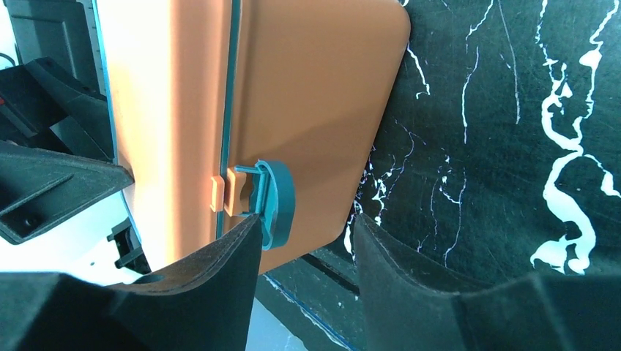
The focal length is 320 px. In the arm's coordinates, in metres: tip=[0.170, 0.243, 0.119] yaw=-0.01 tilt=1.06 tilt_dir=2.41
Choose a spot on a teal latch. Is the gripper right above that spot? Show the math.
Teal latch: at (272, 197)
Spot straight below the gripper: (434, 182)
Error right in the picture ≈ -0.022 m
Error up in the picture ≈ 0.007 m, after correcting for the viewing angle (in raw pixels, the point is below the landing spot)
Picture right, in the arm's axes = (cos(yaw), sin(yaw)) = (cos(-0.01), sin(-0.01)) = (1.000, -0.010)
Picture up, in the arm's axes = (-sin(yaw), cos(yaw)) = (0.010, 1.000)
Move = error right × picture right + error up × picture up = -0.022 × (1.000, -0.010) + 0.007 × (0.010, 1.000) = (-0.022, 0.007) m
Target = tip + move = (0.170, 0.243) + (-0.022, 0.007) = (0.148, 0.250) m
Distance to move = √((-0.022)² + 0.007²) = 0.023 m
Lined up (within 0.02 m)? 0.023 ≥ 0.02, so no
